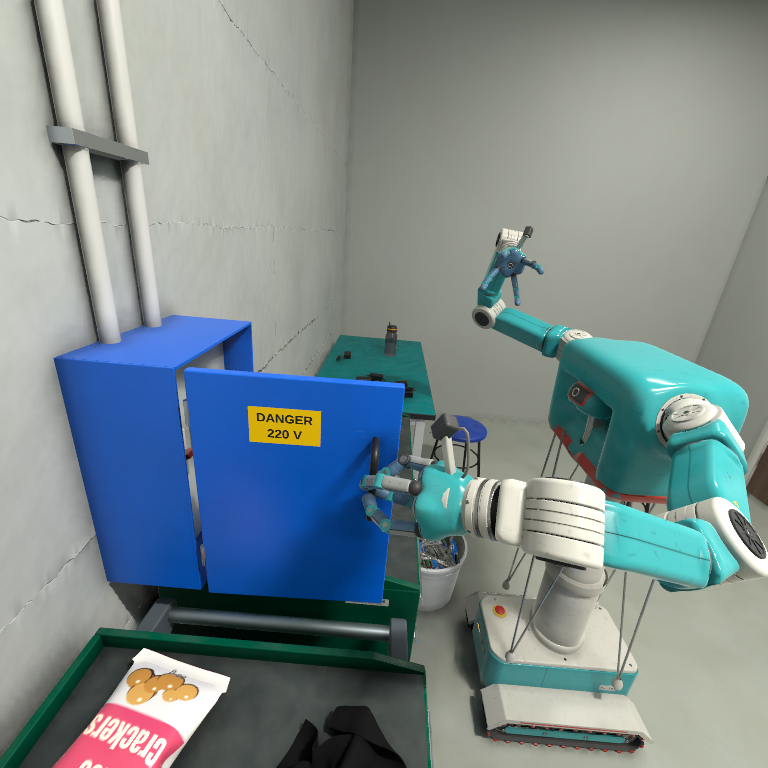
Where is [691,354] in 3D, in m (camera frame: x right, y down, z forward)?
(2.482, -0.238, 3.130)

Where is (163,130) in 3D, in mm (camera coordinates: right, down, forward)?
(-362, -416, 637)

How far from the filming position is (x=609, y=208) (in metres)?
2.770

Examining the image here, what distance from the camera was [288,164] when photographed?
133.9 cm

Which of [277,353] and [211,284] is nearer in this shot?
[211,284]

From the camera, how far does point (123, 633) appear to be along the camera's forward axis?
0.532 meters

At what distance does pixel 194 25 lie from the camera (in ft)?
2.295

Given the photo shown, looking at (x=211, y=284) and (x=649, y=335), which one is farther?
(x=649, y=335)

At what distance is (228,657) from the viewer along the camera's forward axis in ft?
1.759

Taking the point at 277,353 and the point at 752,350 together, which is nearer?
the point at 277,353

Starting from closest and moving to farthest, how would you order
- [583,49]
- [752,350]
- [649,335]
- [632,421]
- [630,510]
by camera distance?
[630,510]
[632,421]
[583,49]
[752,350]
[649,335]

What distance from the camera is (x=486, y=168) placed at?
8.879ft

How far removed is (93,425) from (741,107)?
3858 mm

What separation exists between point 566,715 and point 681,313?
2.987m

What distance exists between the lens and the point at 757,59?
95.97 inches

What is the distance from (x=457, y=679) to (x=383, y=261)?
2547 millimetres

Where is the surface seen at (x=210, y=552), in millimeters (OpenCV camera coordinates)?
(-251, 244, 561)

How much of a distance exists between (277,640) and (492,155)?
9.810 ft

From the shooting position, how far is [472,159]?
2.689 m

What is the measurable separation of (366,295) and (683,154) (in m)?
2.374

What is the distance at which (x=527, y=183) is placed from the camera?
8.959 ft

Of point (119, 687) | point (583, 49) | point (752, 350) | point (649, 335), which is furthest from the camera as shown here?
point (649, 335)

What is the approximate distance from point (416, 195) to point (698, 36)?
1.934 m
